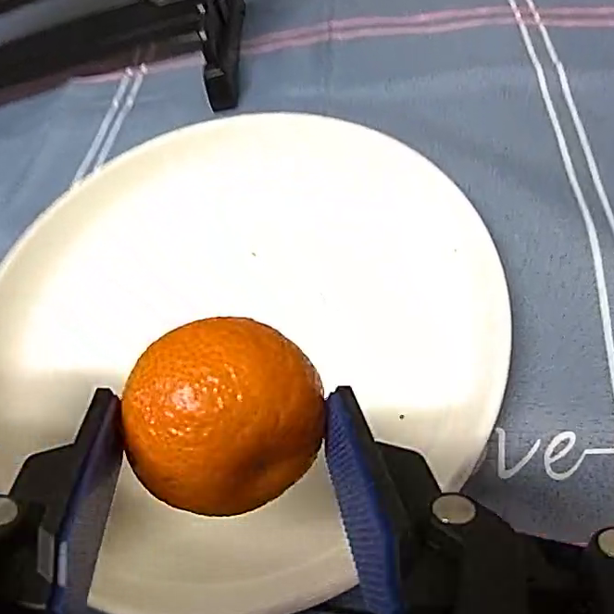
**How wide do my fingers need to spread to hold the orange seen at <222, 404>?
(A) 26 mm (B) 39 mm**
B

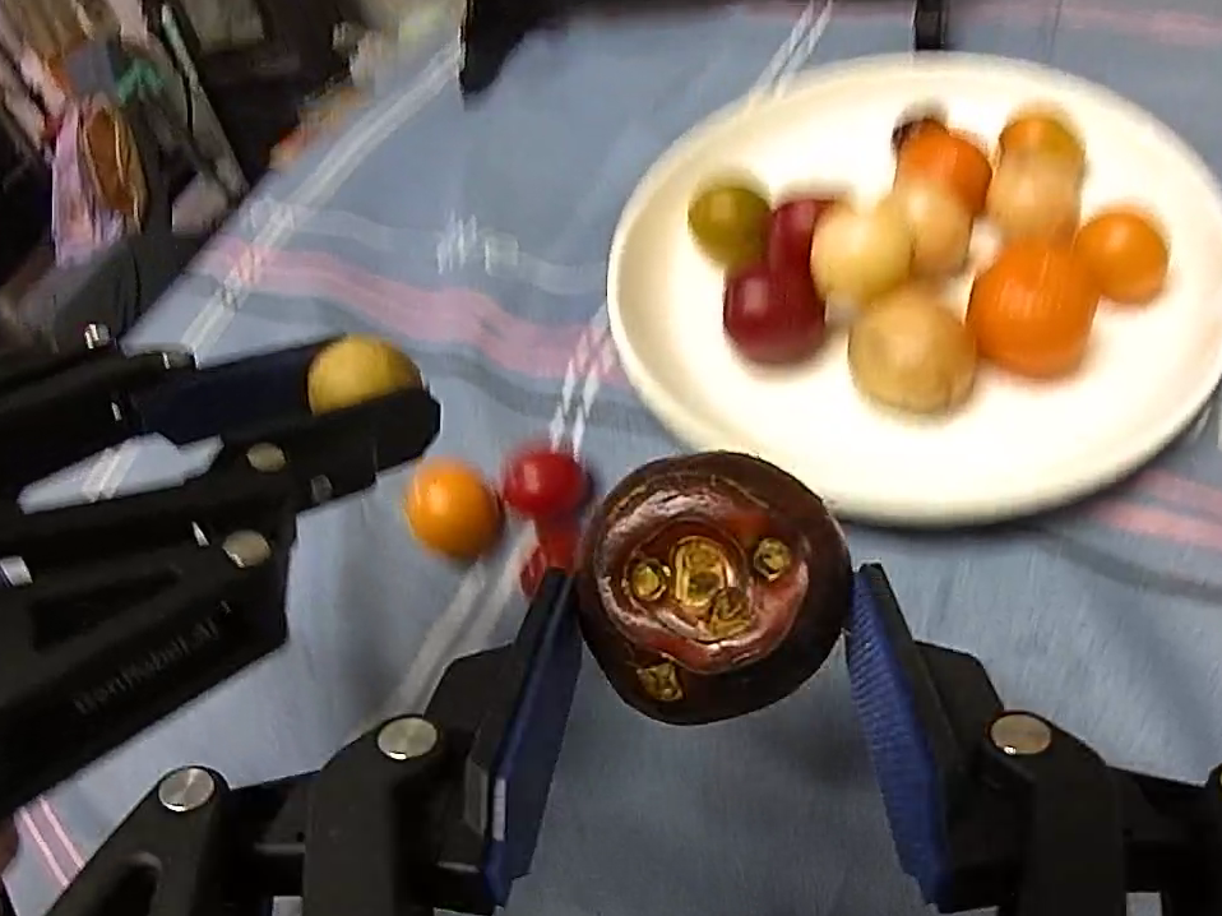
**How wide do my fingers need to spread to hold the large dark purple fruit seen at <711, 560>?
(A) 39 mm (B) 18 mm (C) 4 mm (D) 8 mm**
A

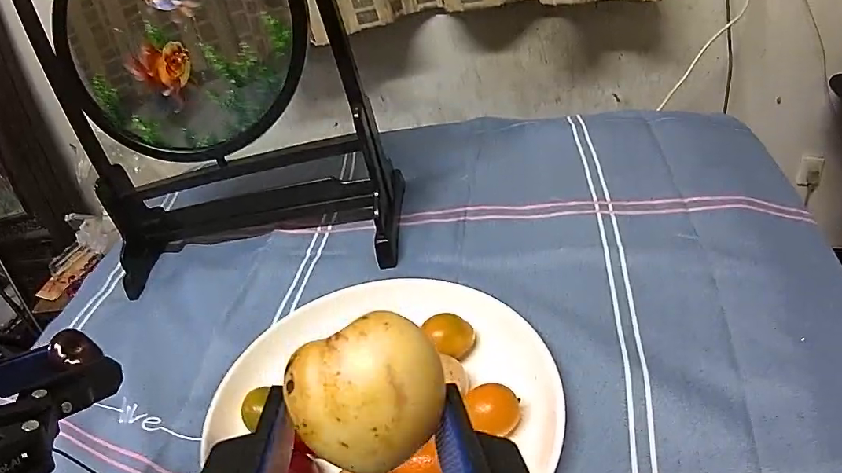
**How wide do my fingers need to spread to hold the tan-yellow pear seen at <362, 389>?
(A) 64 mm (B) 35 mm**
B

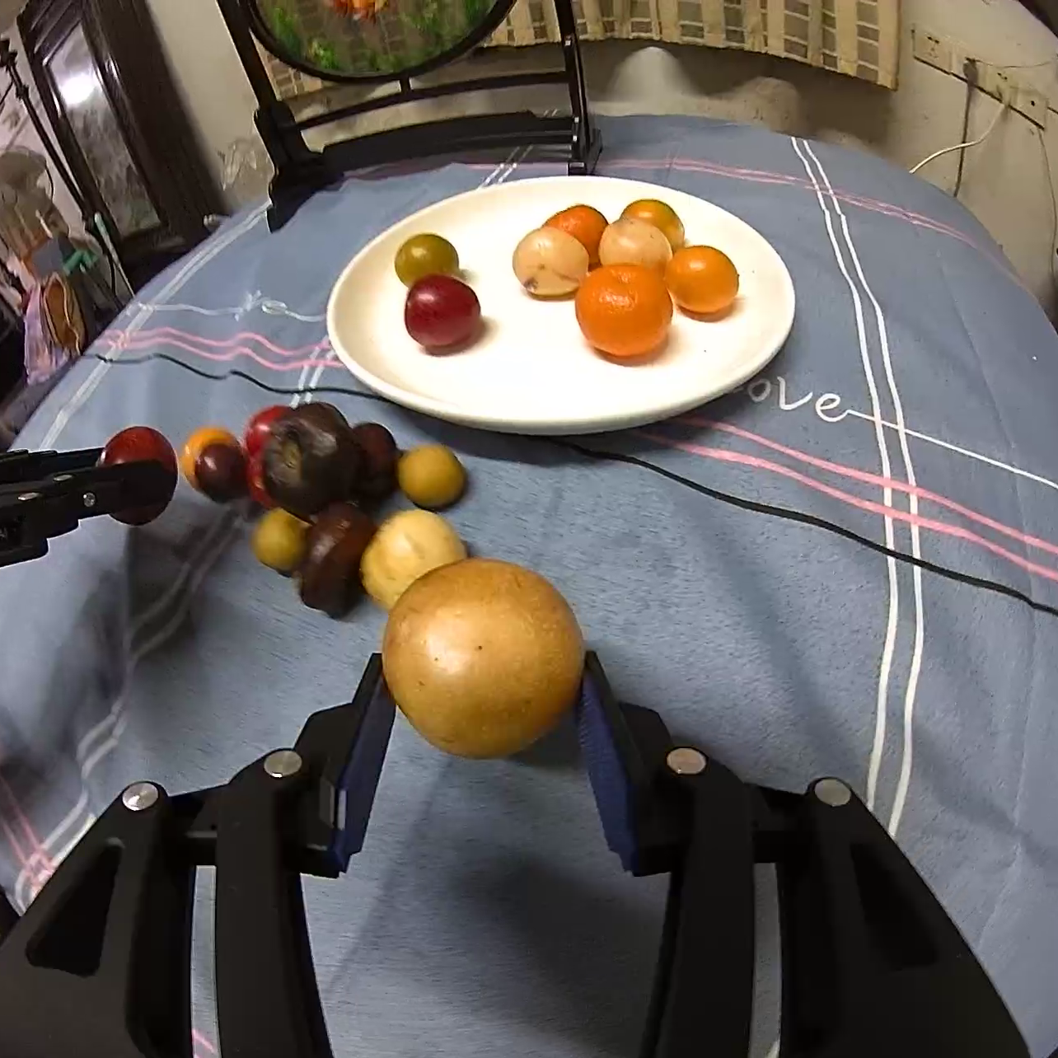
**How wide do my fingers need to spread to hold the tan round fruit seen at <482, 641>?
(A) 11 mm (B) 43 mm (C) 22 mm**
B

